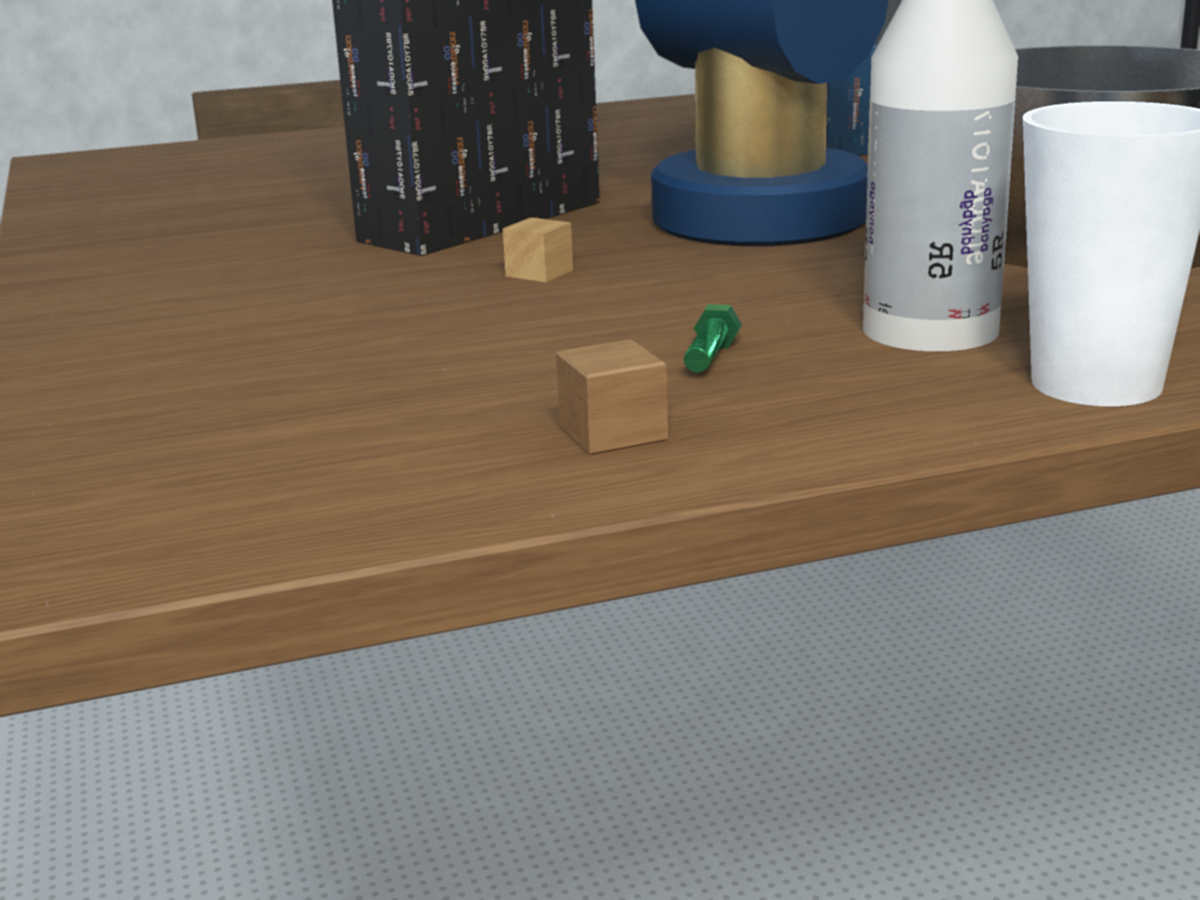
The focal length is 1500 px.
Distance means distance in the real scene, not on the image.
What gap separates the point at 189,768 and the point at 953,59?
4.326ft

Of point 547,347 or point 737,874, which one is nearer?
point 547,347

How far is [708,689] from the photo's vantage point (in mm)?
1799

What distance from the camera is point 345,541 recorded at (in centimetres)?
52.4

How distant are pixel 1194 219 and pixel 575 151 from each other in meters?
0.45

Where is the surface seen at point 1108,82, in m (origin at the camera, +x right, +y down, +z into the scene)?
(0.307, -0.222, 0.909)

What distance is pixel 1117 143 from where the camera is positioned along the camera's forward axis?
1.860 feet

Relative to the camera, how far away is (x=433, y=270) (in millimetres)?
847

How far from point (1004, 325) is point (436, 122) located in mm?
345

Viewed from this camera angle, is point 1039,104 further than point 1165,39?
No

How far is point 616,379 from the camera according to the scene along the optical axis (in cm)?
58.0

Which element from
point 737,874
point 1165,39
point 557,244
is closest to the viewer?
point 557,244

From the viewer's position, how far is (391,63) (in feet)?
2.76

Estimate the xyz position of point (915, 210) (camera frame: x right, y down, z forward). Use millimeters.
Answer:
(140, -106, 667)

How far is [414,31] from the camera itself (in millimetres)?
833

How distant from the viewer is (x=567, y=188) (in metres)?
0.96

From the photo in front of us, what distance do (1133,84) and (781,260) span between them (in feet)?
0.84
